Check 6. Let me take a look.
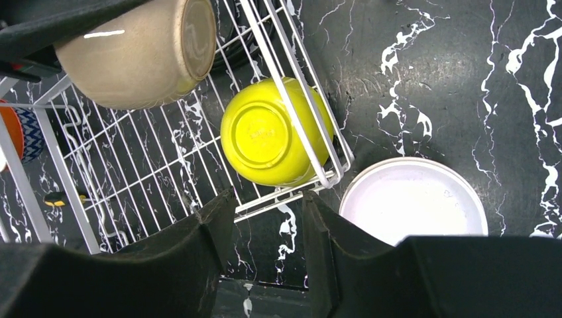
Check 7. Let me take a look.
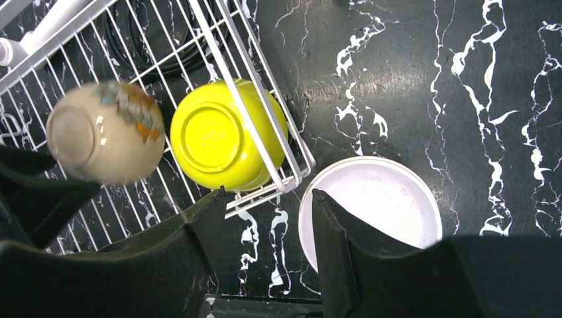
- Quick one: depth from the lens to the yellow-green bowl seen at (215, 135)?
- roughly 9.5 in
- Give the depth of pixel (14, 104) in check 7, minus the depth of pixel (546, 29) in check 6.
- 6.8 in
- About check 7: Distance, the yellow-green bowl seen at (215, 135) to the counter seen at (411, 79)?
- roughly 7.7 in
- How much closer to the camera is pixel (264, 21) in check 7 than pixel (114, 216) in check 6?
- 6.3 in
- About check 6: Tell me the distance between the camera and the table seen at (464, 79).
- roughly 10.6 in
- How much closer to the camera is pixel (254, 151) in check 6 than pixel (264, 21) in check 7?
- 2.1 in
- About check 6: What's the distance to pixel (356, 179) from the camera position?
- roughly 9.9 in
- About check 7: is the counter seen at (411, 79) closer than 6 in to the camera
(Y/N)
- N
